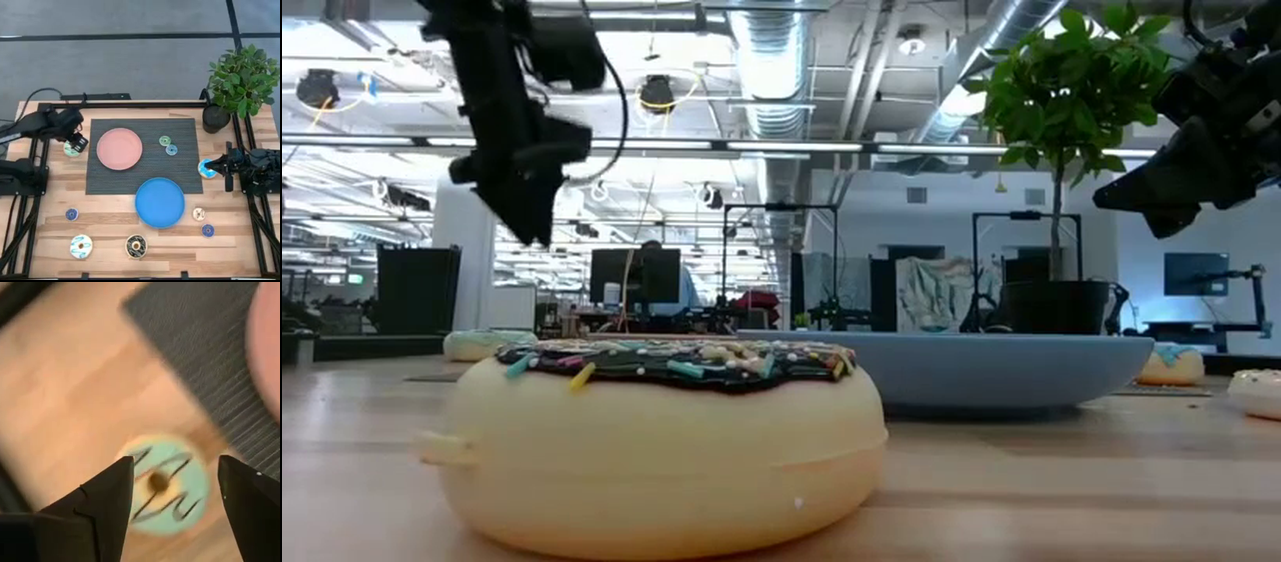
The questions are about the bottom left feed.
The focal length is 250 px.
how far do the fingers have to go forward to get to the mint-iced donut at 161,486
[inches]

About 3.3in.

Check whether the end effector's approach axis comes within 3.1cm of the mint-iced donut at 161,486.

No.

